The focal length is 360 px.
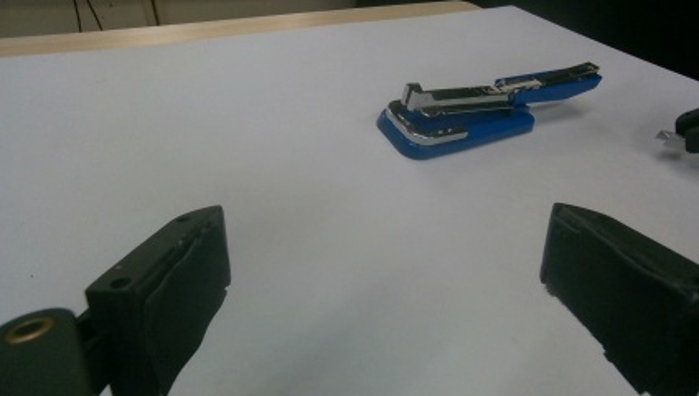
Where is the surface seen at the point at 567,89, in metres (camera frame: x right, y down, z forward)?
(0.192, -0.095, 0.313)

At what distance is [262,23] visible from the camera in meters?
0.457

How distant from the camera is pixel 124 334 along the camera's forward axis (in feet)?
0.198

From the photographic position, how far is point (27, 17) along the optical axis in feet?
3.451

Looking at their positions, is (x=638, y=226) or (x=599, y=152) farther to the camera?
(x=599, y=152)

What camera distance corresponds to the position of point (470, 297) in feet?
0.598

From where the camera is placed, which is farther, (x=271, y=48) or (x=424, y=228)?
(x=271, y=48)

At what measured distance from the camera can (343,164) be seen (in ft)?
0.803

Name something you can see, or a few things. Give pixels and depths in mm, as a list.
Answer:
- stapler [478, 111]: 282 mm

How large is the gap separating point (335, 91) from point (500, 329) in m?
0.228

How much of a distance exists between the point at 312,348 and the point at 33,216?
0.159 m

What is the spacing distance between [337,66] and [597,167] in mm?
241

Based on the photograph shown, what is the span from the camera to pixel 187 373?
0.140 meters

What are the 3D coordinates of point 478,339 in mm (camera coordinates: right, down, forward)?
(60, 66, 167)

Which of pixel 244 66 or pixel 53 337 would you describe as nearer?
pixel 53 337

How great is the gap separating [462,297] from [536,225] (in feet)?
0.273

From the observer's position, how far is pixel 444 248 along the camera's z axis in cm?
20.3

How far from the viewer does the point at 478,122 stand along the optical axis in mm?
282
